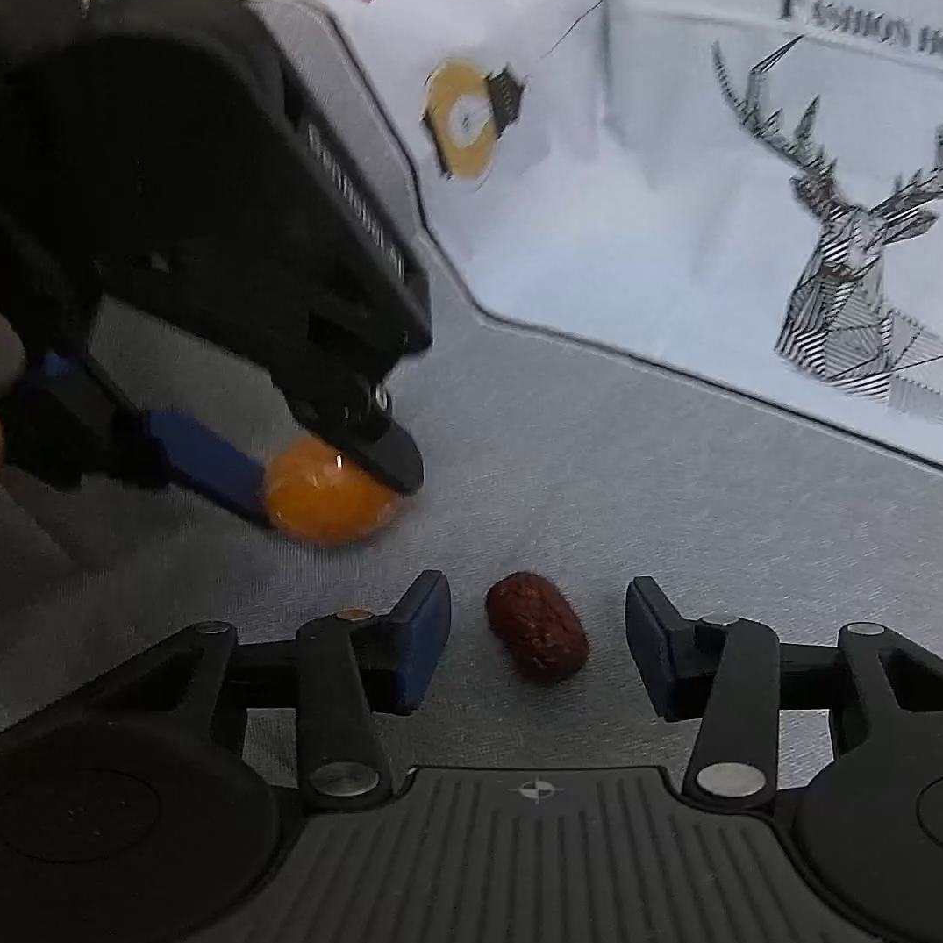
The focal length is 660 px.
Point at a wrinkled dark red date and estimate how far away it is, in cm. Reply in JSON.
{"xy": [537, 625], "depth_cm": 16.9}
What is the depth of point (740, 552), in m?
0.206
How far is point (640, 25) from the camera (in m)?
0.328
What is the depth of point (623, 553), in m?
0.208
